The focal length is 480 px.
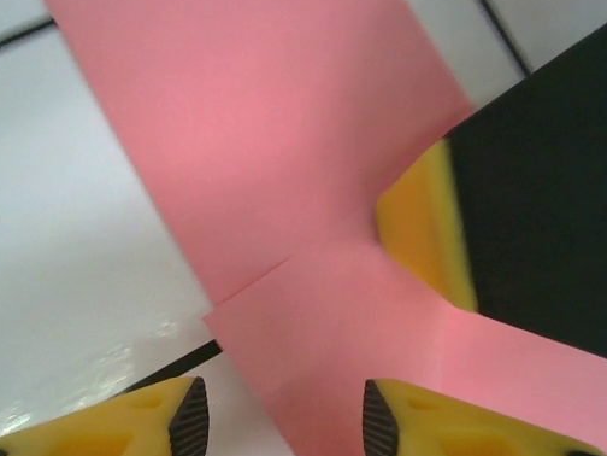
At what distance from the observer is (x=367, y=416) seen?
92 millimetres

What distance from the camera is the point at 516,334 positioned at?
0.14 m

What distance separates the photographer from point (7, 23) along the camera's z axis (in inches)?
4.98

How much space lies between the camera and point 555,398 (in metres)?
0.14

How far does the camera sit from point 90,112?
0.417 ft

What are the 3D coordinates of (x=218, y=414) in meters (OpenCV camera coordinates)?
(-0.022, 0.048, 0.123)

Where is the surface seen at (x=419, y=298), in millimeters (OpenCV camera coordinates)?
(32, 20, 135)

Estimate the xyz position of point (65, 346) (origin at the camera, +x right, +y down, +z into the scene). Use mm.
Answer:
(-61, 30, 119)

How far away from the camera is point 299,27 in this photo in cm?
14.0

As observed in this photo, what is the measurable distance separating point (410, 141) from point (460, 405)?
82mm

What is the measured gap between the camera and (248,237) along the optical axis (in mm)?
130

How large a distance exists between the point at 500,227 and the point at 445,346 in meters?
0.06

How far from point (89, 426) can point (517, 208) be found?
0.08 m

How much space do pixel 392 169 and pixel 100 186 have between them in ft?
0.27

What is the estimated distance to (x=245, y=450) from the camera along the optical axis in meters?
0.12

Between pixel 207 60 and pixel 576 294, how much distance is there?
107mm

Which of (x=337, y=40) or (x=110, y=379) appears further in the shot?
(x=337, y=40)

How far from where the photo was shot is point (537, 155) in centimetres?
8.4

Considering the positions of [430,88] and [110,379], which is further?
[430,88]

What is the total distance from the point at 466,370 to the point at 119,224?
0.338 ft
